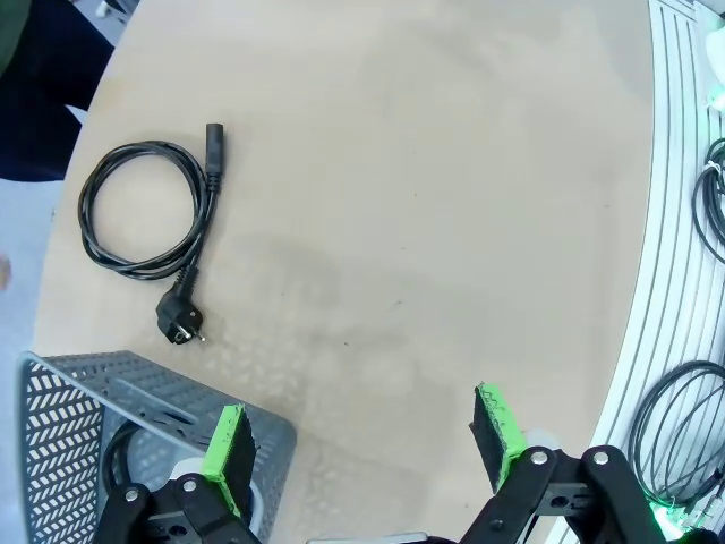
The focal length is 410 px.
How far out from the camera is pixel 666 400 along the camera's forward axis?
457 mm

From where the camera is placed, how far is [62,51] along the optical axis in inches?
17.45

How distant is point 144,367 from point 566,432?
1.262ft

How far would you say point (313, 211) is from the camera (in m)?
0.337

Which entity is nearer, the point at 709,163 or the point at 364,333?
the point at 364,333

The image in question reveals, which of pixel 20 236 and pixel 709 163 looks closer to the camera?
pixel 709 163

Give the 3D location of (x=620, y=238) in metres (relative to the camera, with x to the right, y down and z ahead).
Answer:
(0.227, -0.050, 0.320)

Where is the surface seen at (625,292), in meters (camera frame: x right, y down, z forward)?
(0.232, 0.000, 0.321)

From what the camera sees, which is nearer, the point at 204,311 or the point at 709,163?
the point at 204,311

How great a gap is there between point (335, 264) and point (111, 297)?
0.231 metres

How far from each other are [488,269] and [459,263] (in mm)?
25

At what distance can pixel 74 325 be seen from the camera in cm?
35.5

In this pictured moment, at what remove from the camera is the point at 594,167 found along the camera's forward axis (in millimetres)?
321

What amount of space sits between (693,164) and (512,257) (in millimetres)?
419

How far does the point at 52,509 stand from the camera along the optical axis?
0.901 feet

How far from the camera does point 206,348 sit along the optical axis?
34.5cm

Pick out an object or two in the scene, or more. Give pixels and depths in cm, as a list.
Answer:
- small straight connector (212, 146): 32.3 cm
- angled plug (180, 321): 31.5 cm

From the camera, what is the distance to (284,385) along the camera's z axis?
34.0cm
